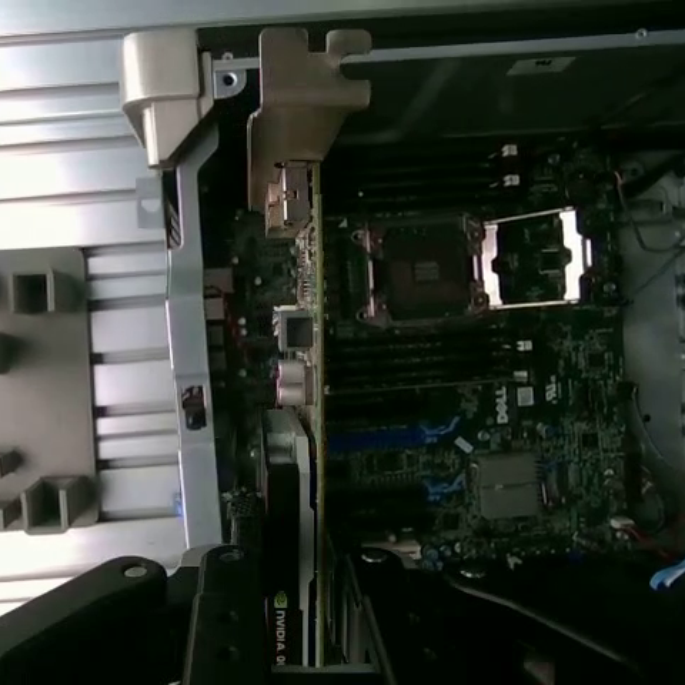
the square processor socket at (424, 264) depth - 401 millimeters
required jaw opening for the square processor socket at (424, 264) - 81 millimeters
